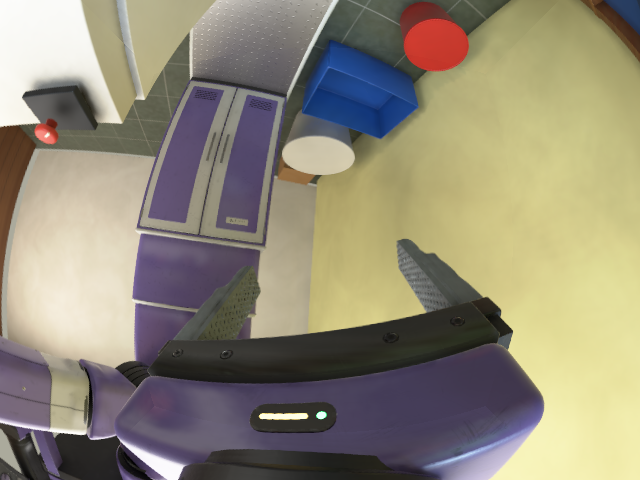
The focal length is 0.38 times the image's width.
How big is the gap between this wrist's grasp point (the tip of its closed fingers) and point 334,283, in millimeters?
1560

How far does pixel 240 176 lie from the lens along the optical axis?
0.881 m

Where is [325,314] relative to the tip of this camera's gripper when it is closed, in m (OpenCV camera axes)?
(0.037, 0.536, 1.595)

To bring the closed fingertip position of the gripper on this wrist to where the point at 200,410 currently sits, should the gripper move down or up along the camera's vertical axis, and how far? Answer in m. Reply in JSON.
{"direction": "down", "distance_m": 0.021}

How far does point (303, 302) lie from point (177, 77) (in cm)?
206.9

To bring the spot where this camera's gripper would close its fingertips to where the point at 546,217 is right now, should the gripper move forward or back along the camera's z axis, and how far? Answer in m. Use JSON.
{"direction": "forward", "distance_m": 0.293}

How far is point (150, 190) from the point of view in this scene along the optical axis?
2.422 feet

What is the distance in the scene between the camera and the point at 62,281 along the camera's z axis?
135.8cm

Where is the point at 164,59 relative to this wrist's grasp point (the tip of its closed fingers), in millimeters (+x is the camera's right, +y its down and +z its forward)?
(-235, -288, 57)

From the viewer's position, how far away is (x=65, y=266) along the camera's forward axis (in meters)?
1.397

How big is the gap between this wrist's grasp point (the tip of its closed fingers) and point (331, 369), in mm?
129

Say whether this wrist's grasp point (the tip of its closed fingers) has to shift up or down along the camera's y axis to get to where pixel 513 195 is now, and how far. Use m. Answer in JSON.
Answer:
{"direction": "up", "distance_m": 0.159}

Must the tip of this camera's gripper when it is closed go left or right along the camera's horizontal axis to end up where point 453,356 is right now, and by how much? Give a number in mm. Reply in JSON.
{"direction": "right", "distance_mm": 28}

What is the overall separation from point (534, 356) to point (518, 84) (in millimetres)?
867

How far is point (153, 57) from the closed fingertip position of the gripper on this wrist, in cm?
34.7

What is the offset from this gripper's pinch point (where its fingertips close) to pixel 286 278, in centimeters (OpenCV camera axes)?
(-31.4, 33.5, 205.1)

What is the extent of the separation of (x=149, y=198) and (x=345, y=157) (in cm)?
109.0

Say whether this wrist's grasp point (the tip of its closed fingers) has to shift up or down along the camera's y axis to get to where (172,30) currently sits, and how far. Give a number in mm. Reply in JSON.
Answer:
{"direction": "up", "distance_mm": 327}

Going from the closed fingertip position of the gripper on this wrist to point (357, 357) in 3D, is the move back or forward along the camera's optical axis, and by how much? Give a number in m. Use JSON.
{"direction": "back", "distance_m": 0.126}

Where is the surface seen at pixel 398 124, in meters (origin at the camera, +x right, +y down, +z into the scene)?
(0.435, -0.640, 1.210)
